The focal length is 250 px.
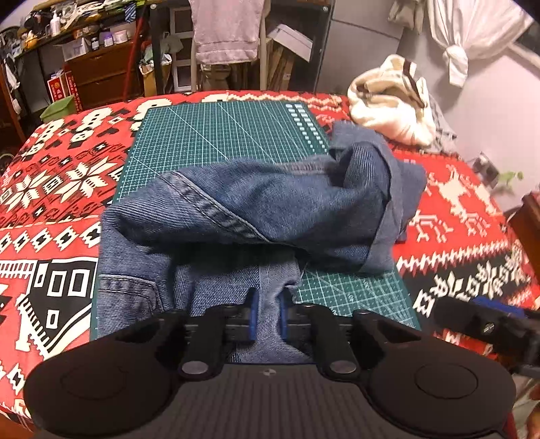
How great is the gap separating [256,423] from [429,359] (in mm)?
51

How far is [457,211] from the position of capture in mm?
301

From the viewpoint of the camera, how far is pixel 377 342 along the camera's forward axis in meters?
0.068

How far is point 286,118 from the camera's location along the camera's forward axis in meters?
0.387

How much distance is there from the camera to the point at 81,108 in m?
1.216

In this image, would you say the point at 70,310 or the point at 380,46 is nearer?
the point at 70,310

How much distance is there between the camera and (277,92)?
0.455 meters

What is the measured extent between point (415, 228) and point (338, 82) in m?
1.448

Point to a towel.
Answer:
(226, 30)

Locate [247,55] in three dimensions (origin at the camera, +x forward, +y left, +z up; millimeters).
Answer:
(848, 91, 743)

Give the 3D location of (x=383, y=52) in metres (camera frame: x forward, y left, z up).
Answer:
(1.154, -0.722, 1.154)

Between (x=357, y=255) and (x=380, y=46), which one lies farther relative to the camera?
(x=380, y=46)

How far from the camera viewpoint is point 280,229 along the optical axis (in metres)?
0.151

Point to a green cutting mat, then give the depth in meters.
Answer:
(222, 134), 0.340 meters

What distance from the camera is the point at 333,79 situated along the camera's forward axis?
1.311 meters

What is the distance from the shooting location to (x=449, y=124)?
1022 mm

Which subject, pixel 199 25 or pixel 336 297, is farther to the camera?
pixel 199 25

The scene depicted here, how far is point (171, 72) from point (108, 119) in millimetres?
1422

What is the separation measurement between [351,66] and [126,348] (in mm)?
1689
